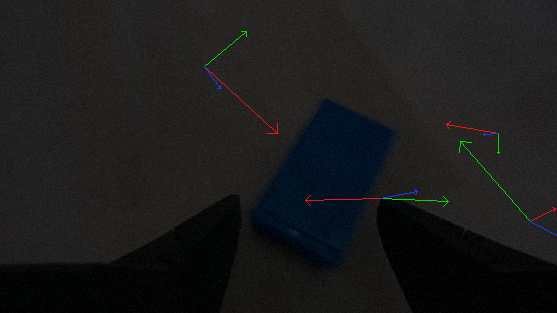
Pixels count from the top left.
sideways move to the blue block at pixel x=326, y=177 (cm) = 0.7 right
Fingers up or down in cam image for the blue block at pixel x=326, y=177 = up
